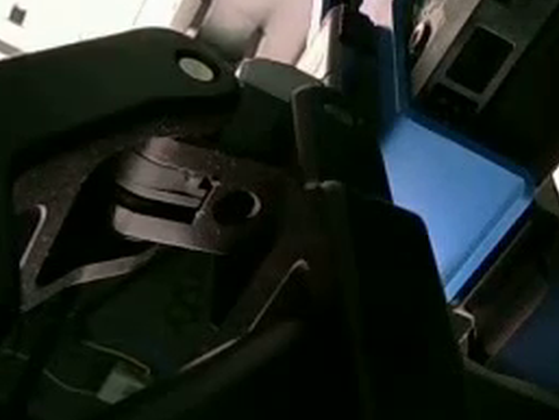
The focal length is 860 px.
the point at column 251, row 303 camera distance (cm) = 10.3
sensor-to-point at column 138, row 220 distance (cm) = 10.9
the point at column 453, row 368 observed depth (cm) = 8.1
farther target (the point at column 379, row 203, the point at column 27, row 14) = point at column 27, row 14
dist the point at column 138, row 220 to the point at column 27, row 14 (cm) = 42.8
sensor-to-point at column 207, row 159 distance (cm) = 10.8
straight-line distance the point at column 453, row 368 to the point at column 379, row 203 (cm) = 2.3
